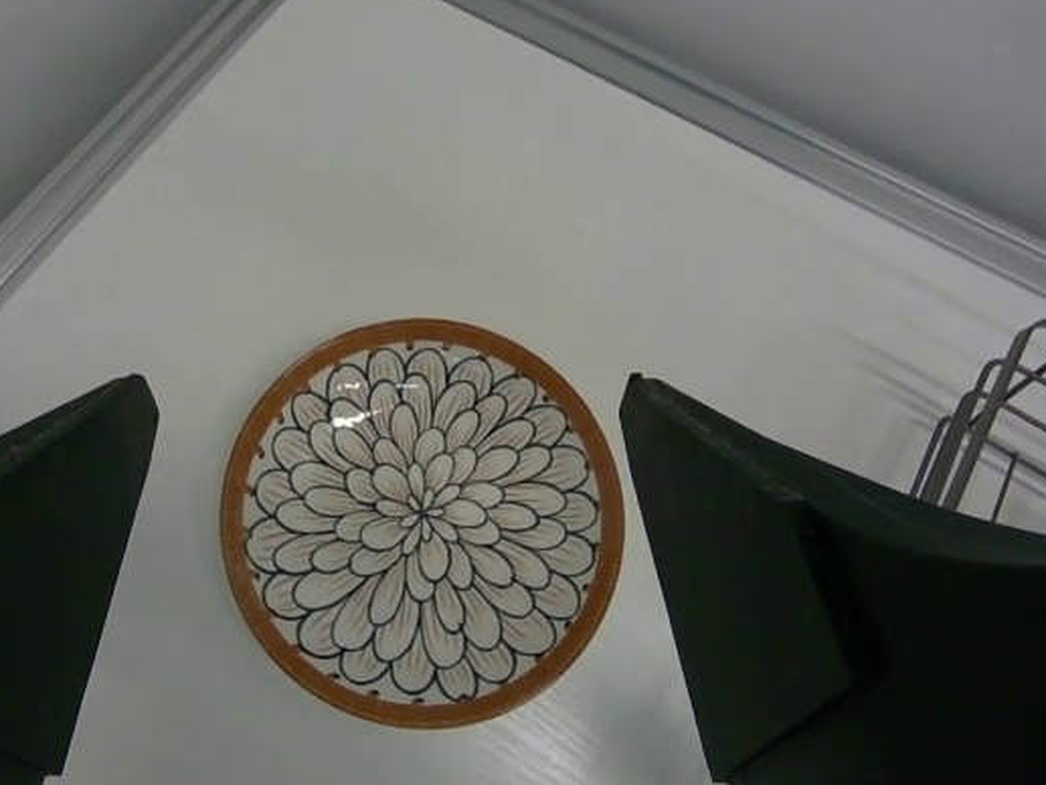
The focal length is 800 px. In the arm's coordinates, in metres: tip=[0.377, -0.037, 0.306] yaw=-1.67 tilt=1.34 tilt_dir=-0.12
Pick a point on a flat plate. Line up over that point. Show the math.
Flat plate: pixel (421, 522)
Going straight down, the gripper lands at: (362, 591)
Gap right in the picture ≈ 0.031 m
Gap up in the picture ≈ 0.035 m
Picture right, in the arm's axes = (cos(yaw), sin(yaw)) = (cos(-1.67), sin(-1.67)) = (-0.099, -0.995)
Picture up, in the arm's axes = (-sin(yaw), cos(yaw)) = (0.995, -0.099)
Move = gap right × picture right + gap up × picture up = 0.031 × (-0.099, -0.995) + 0.035 × (0.995, -0.099) = (0.032, -0.034) m
Target = tip + move = (0.377, -0.037) + (0.032, -0.034) = (0.409, -0.071) m
Distance to move = √(0.032² + (-0.034)²) = 0.047 m
Already lined up (within 0.02 m)? 0.047 ≥ 0.02, so no
